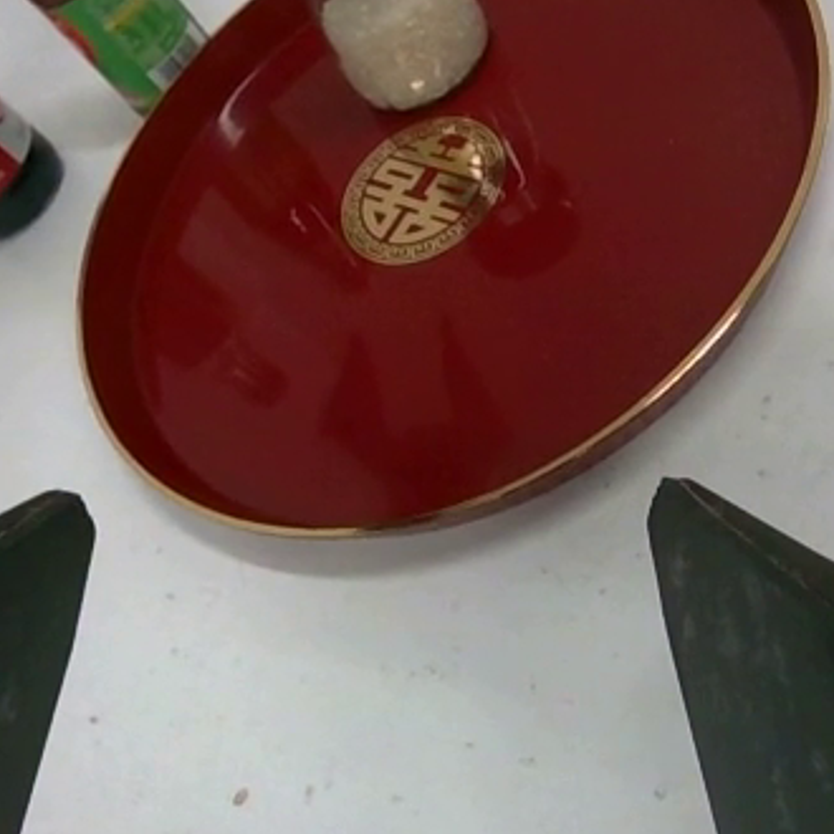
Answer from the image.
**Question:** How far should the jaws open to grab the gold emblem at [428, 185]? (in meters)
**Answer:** My estimate is 0.070 meters.

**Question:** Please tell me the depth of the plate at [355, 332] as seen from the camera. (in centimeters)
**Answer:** Estimated at 37.0 centimeters.

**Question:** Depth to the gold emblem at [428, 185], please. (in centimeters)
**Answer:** It's about 38.9 centimeters away.

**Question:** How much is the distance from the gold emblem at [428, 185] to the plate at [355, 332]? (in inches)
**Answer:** Around 2.6 inches.

